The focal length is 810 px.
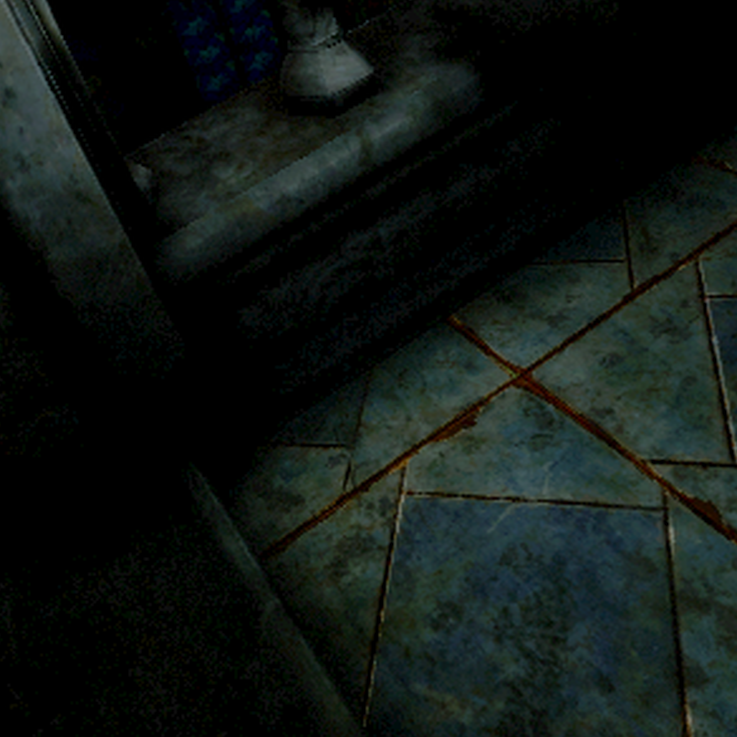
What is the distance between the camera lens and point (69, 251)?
223 cm

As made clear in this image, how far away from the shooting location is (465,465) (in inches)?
114

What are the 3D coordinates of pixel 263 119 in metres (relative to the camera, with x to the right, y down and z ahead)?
(-0.39, -0.93, 2.89)

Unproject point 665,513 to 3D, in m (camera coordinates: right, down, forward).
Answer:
(0.85, 0.40, 2.64)

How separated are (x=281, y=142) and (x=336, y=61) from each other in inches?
13.4

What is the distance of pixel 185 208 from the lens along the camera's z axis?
2603 mm

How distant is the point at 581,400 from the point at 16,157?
2.03 meters

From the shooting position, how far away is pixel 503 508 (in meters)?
2.76

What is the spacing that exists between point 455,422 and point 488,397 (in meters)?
0.16

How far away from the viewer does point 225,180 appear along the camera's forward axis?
105 inches

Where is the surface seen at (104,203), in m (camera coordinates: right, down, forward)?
(-0.76, -0.48, 2.22)

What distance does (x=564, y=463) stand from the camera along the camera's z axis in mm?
2820

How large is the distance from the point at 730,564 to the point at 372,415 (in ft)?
3.94

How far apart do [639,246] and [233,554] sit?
2.01 metres

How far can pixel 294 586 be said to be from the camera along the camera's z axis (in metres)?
2.72

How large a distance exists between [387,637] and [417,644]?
0.09 metres

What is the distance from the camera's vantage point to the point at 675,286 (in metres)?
3.22

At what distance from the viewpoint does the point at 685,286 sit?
3213 millimetres
